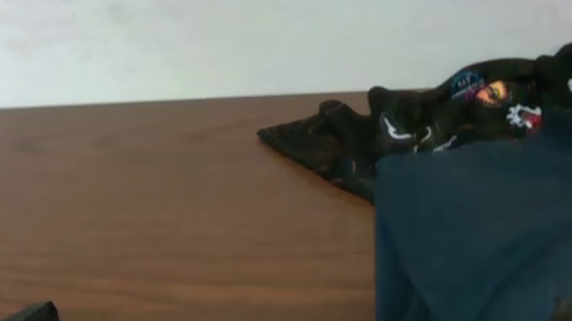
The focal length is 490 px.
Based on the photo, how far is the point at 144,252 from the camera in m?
0.375

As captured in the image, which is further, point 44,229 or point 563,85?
point 563,85

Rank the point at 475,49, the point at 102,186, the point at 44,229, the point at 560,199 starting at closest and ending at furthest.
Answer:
1. the point at 560,199
2. the point at 44,229
3. the point at 102,186
4. the point at 475,49

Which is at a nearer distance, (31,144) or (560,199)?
(560,199)

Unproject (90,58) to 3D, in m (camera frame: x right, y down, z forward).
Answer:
(-0.235, -0.123, 0.597)

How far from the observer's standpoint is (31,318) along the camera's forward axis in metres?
0.088

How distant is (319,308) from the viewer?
1.029ft

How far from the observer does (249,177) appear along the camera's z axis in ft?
1.484

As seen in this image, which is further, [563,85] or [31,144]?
[31,144]

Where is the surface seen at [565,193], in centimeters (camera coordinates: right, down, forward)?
(19.2, 2.2, 33.1)

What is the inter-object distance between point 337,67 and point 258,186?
213mm

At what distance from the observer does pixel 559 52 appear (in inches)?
21.01

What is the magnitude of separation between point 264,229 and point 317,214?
0.045m

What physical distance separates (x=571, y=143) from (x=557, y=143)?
0.010 metres

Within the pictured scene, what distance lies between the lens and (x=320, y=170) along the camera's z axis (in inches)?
17.58

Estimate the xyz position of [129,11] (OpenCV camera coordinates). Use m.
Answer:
(-0.178, -0.170, 0.564)

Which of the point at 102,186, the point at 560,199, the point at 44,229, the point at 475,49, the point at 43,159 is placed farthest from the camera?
the point at 475,49

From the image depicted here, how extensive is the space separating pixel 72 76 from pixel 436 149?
443mm

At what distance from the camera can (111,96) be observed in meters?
0.620

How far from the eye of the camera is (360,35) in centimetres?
56.0

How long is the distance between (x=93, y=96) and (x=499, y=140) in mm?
475

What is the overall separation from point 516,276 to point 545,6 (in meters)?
0.376

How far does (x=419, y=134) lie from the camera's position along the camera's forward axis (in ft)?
1.507
